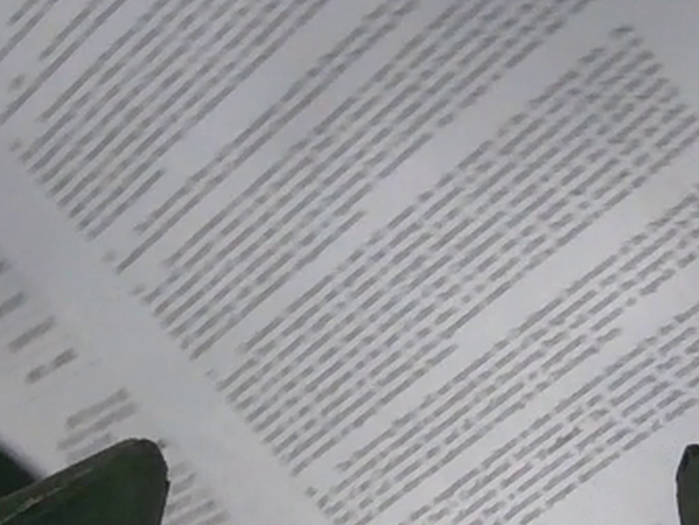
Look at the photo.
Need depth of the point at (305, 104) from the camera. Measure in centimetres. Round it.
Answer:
27 centimetres.
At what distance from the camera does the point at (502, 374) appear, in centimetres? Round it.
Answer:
26 centimetres.
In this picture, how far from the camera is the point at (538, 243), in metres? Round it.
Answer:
0.26 metres.
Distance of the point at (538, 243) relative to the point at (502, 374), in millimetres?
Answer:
40 millimetres.
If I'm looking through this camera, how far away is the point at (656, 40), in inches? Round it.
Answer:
10 inches.
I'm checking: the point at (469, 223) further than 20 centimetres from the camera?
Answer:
Yes.
